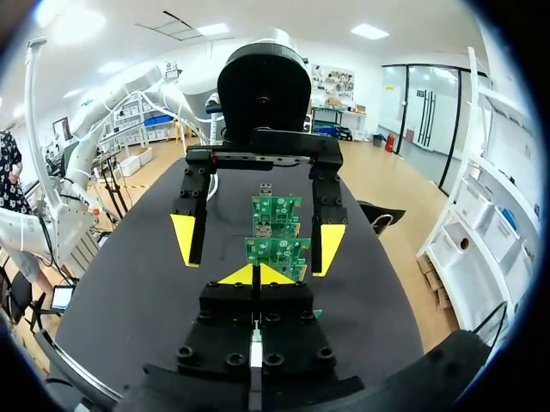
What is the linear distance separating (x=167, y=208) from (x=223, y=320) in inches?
18.67

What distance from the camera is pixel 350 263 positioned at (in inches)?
12.05

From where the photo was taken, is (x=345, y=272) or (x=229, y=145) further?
(x=345, y=272)

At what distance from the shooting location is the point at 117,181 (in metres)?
2.347

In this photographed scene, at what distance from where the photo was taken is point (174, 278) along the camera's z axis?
0.282m

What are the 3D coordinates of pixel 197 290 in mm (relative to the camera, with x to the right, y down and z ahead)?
(-114, 152, 266)

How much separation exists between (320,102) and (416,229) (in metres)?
3.461

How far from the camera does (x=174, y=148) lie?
350.0 centimetres

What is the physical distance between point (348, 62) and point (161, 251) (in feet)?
15.925

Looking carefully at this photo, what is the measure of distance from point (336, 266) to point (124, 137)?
15.936 feet

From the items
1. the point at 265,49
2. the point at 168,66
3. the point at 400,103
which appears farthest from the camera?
the point at 168,66

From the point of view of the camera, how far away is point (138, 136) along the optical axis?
12.496ft

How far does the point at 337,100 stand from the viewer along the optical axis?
357.3cm

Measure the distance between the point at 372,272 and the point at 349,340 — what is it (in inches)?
5.61

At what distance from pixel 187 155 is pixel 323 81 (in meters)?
4.448

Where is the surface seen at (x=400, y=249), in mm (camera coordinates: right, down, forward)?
(1189, 426, 1235)

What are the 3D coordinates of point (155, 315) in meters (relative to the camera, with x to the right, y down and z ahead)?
(-0.178, 0.188, 0.214)

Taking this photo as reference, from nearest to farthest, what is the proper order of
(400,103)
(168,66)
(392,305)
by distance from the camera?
(392,305)
(400,103)
(168,66)

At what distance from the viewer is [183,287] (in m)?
0.269

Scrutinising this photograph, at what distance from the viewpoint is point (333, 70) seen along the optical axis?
3.194m

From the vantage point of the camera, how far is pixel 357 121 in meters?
3.846

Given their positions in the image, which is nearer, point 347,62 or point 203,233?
point 203,233

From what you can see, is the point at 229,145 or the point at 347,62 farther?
the point at 347,62
